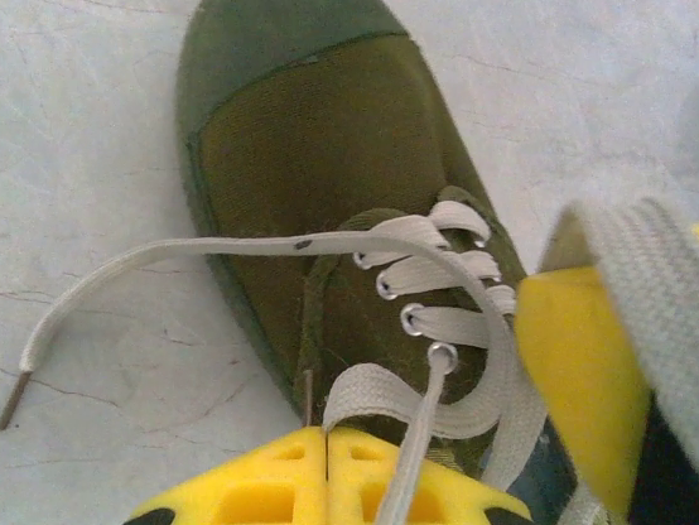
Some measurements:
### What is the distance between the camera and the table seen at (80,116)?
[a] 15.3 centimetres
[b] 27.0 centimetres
[a] 15.3 centimetres

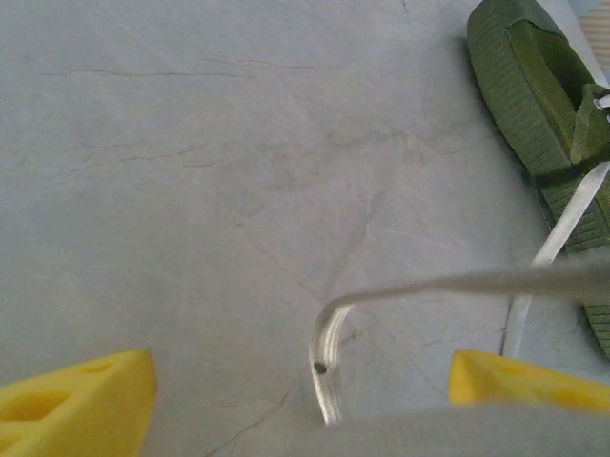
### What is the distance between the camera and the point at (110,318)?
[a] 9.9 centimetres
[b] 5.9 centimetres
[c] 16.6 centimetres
[a] 9.9 centimetres

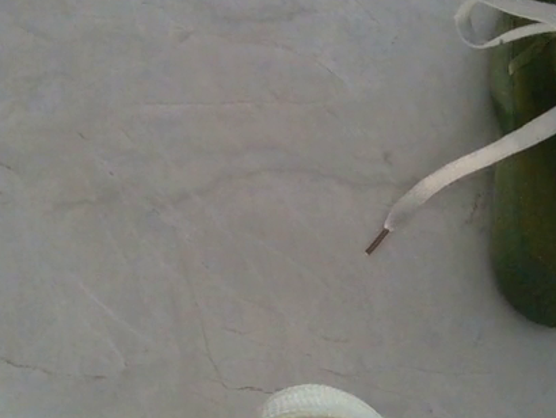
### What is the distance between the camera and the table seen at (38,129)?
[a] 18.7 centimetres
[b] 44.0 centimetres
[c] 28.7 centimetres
[c] 28.7 centimetres

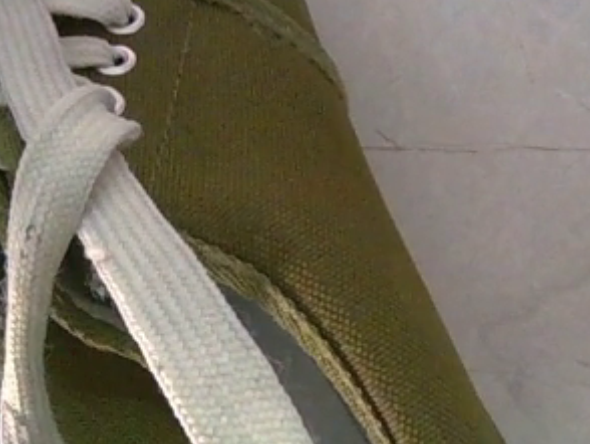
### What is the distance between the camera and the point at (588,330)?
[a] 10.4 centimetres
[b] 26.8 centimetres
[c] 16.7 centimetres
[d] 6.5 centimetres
[c] 16.7 centimetres

